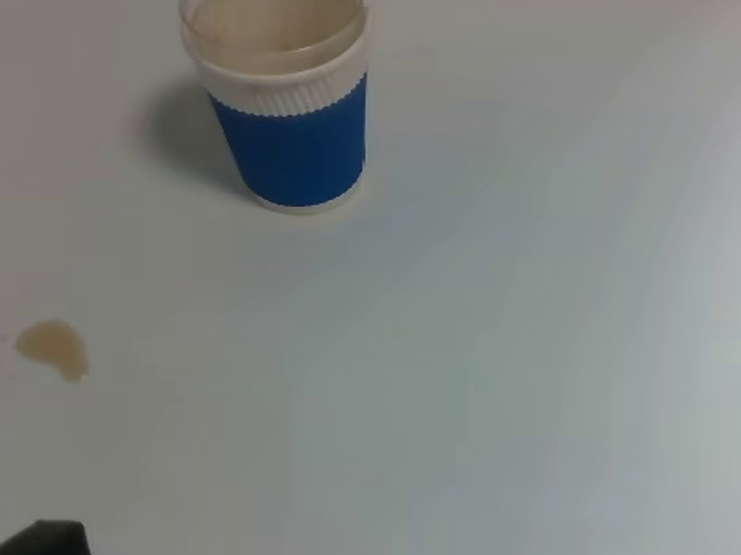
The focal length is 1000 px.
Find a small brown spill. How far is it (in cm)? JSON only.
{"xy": [52, 349], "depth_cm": 41.0}
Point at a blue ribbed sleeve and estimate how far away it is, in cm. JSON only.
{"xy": [297, 154], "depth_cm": 42.9}
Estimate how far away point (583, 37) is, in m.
0.549
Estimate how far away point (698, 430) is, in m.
0.393
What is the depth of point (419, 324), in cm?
42.3
